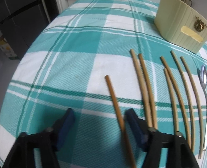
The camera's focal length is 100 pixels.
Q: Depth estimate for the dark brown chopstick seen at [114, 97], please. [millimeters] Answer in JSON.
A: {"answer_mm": 128}
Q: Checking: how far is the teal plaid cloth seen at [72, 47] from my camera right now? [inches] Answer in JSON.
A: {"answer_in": 6.8}
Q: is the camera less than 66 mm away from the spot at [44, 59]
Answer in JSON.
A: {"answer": false}
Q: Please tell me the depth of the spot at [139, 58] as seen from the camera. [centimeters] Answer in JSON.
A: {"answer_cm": 16.1}
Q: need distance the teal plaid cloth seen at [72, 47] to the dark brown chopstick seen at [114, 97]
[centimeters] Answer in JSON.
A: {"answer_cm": 12.3}
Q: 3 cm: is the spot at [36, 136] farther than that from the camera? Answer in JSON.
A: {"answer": true}
